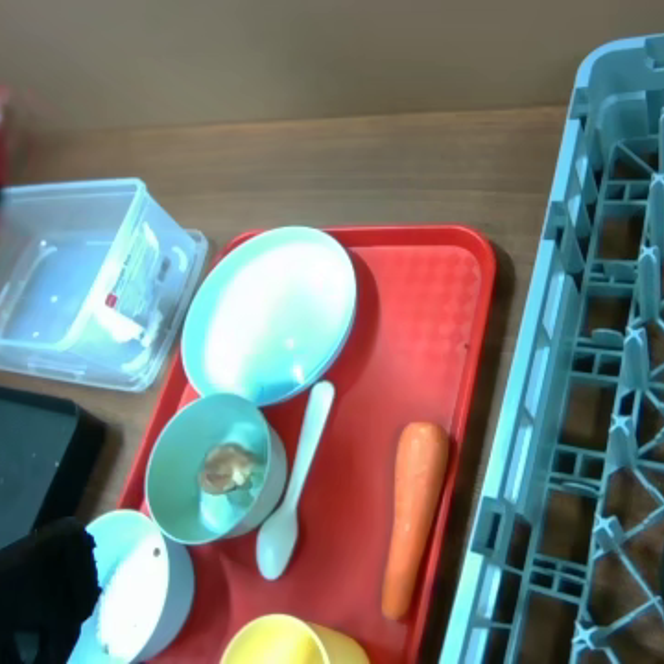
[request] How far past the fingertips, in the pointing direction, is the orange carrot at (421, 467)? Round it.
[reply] 26 cm.
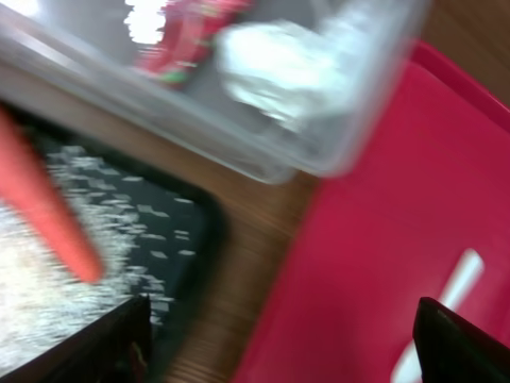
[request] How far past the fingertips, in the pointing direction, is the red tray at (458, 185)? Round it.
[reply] 25 cm.
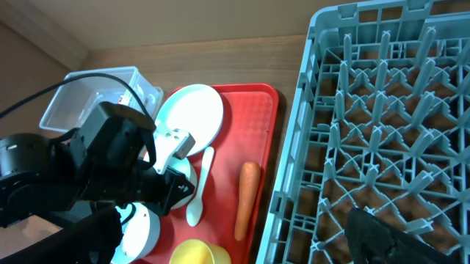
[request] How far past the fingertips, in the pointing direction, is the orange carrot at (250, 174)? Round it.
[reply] 27 cm.
